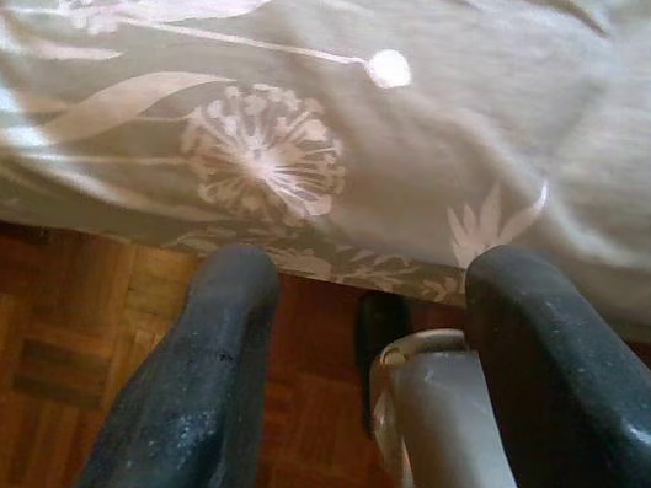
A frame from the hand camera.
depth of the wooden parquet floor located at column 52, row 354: 75 cm
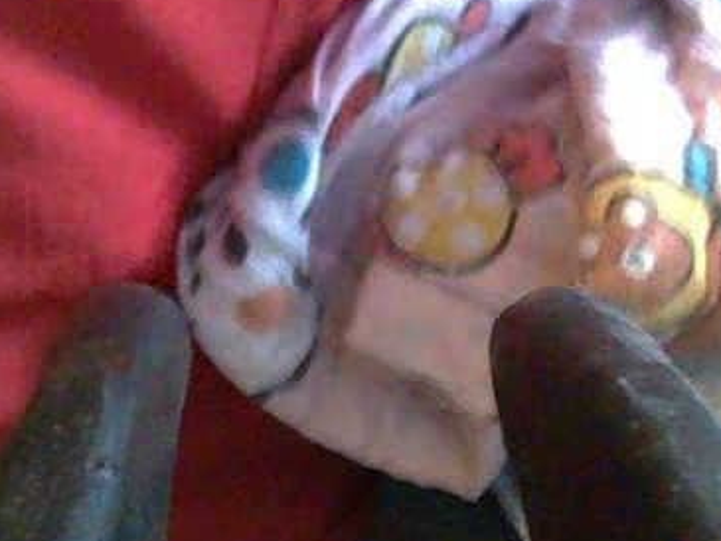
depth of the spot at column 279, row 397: 41 cm
